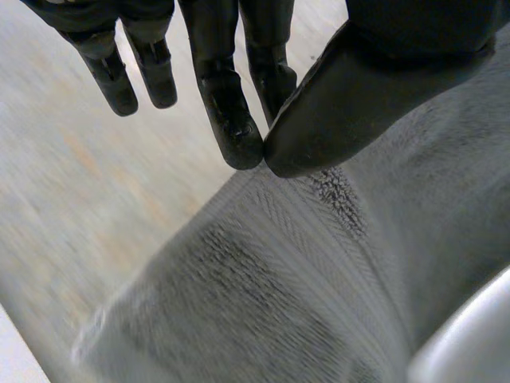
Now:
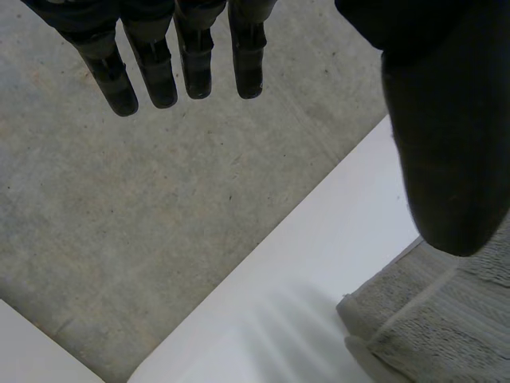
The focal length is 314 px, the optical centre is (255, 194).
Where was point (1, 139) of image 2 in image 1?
[113, 261]
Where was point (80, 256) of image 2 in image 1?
out of view
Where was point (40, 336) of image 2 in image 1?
out of view
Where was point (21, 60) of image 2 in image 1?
[141, 193]
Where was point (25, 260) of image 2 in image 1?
out of view
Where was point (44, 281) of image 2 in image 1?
out of view
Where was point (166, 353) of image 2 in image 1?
out of view
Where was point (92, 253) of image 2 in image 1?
out of view
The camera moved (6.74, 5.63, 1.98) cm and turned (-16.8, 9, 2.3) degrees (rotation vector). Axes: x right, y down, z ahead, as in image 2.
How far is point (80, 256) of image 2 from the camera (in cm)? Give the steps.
In image 1: out of view, so can't triangulate
Depth by eye ≈ 49.5 cm
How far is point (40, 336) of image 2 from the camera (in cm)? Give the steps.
In image 1: out of view, so can't triangulate
Depth by eye ≈ 46.4 cm
